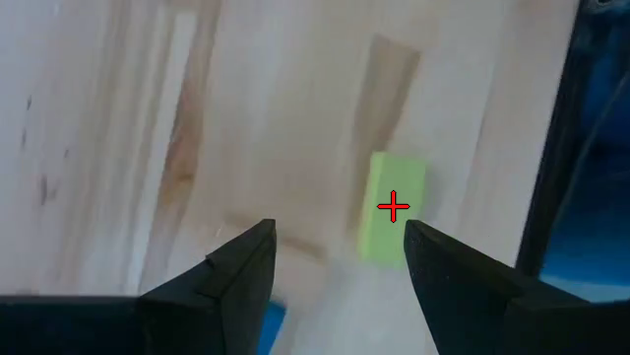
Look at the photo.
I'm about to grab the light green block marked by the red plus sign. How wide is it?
3.4 centimetres
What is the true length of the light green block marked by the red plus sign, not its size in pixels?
6.7 centimetres
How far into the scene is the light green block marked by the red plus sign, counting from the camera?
19.3 centimetres
